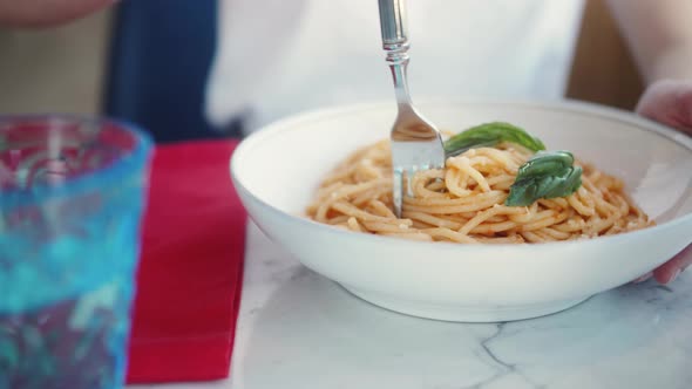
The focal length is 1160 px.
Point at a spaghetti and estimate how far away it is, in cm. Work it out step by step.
Pixel: (469, 202)
Opposite edges: (317, 192), (648, 218)
Size in the image = √((648 − 317)² + (218 − 192)²) = 332 px
Physical size ≈ 15.7 cm
Depth = focal length × physical size ÷ size in the image = 1160 × 15.7 ÷ 332 = 54.9 cm
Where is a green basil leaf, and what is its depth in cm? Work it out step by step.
Pixel: (490, 138)
Opposite edges: (445, 142), (540, 140)
Size in the image = √((540 − 445)² + (142 − 140)²) = 95 px
Physical size ≈ 4.7 cm
Depth = focal length × physical size ÷ size in the image = 1160 × 4.7 ÷ 95 = 57.4 cm
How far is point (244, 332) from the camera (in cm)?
49.7
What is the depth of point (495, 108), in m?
0.642
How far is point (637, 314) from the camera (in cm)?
50.4
